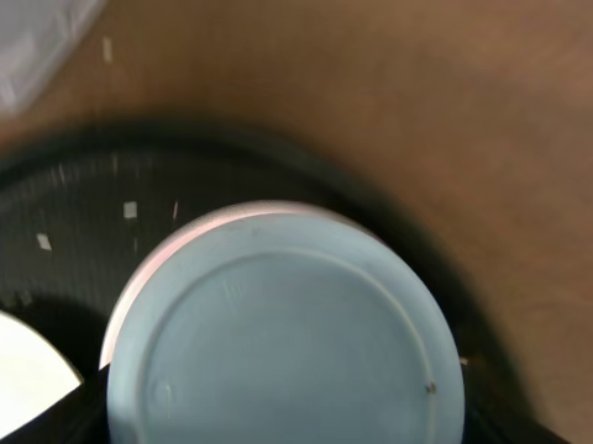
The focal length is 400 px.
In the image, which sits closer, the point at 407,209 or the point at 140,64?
the point at 407,209

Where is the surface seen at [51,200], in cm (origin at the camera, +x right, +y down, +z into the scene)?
(-13.7, -1.2, 21.6)

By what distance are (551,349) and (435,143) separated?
0.112 metres

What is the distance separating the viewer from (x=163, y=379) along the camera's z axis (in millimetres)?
72

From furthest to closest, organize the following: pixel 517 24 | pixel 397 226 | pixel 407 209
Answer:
pixel 517 24 > pixel 407 209 > pixel 397 226

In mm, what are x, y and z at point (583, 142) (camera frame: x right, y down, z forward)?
(147, -41, 210)

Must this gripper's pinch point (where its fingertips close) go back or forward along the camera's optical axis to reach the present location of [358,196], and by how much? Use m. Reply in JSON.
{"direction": "forward", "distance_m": 0.094}

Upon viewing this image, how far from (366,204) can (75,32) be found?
21.6 centimetres

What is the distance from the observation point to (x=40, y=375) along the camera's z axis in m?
0.185

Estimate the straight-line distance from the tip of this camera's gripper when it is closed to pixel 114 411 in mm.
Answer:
38

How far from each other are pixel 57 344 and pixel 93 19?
0.204 metres

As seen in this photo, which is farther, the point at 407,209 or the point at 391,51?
the point at 391,51

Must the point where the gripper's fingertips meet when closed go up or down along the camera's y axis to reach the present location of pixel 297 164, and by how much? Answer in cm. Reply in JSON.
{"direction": "up", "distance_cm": 6.3}

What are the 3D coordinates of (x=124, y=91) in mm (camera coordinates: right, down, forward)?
(-105, -79, 237)

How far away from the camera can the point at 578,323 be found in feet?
0.616

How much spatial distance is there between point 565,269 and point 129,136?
0.756 feet

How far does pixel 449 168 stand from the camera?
21.1 centimetres

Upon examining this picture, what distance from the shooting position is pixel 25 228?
213 millimetres

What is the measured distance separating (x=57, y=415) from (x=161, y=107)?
202 mm

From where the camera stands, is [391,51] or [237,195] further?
[391,51]

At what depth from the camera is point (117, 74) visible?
0.241 metres

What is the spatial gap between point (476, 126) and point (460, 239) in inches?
2.50

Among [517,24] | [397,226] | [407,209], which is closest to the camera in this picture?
[397,226]

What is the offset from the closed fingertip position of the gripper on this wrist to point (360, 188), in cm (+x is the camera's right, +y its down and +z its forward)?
(3.4, -5.0, 9.4)

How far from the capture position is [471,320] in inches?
6.87

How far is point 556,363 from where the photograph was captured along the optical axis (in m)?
0.184

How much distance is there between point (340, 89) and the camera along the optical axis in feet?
0.748
